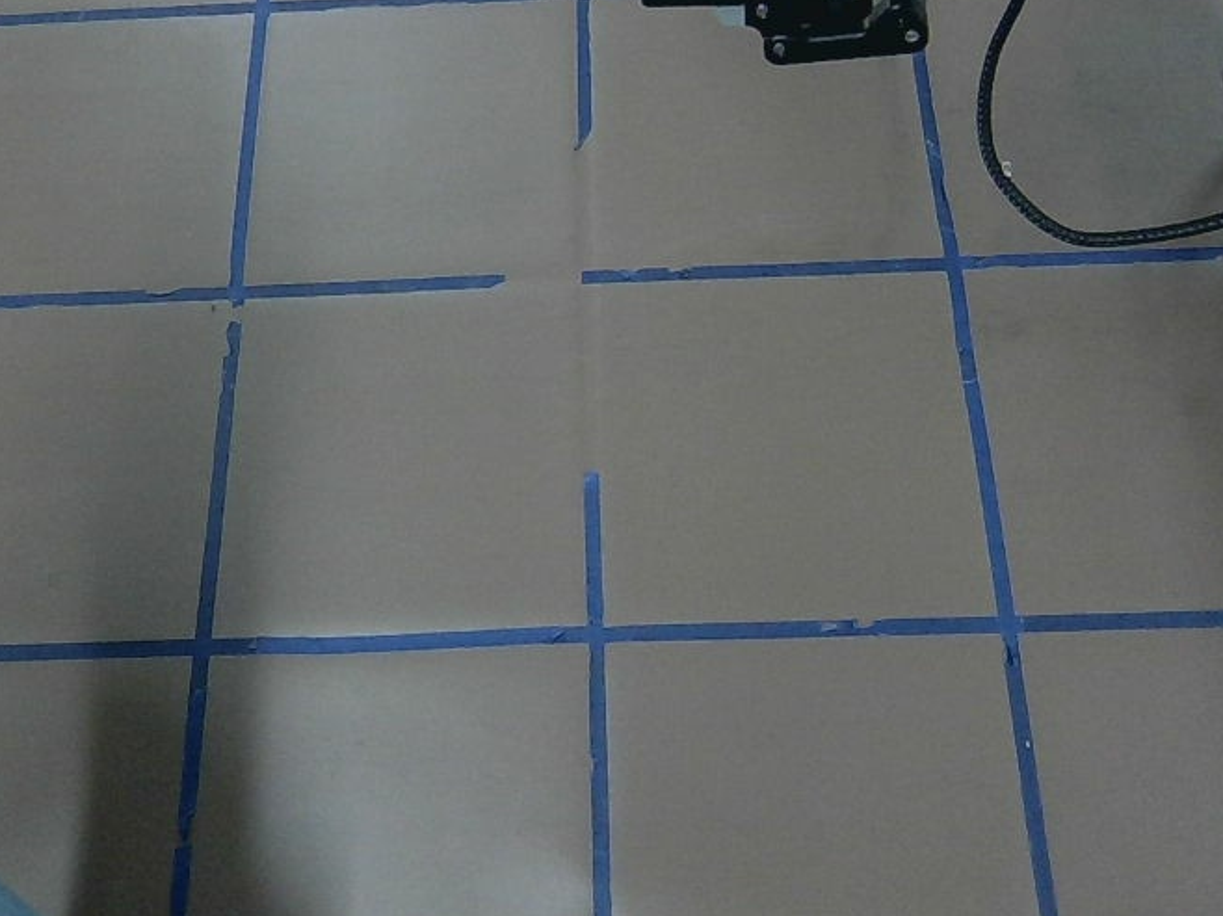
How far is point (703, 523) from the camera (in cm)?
80.8
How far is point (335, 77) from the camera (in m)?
0.96
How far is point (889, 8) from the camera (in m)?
0.47
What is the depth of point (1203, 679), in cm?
75.6
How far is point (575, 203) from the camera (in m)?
0.91
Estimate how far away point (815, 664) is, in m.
0.77
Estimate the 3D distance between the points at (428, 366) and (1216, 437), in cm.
50.3
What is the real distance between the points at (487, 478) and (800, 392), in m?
0.21
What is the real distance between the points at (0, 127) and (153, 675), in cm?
42.7
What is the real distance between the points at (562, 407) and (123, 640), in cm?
30.8
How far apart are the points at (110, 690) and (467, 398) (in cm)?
28.1
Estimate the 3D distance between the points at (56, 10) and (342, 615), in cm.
52.8
